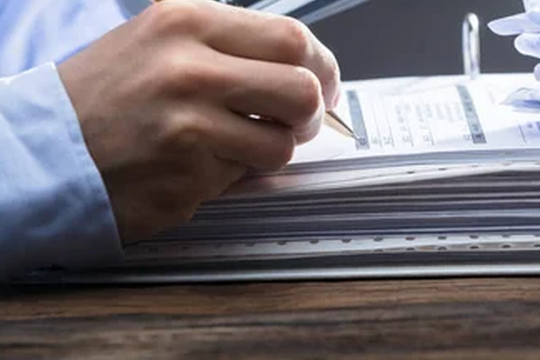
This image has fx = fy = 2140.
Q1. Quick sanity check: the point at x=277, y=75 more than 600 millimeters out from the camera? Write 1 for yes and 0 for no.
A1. 1

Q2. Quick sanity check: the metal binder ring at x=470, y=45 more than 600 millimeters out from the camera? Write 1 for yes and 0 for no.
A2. 1

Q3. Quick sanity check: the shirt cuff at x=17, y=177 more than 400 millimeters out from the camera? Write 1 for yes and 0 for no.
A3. 1

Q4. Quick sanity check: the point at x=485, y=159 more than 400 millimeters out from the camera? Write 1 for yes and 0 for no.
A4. 1

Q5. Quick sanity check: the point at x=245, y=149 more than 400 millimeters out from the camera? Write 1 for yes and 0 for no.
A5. 1

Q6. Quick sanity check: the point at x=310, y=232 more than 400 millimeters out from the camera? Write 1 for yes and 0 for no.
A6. 1

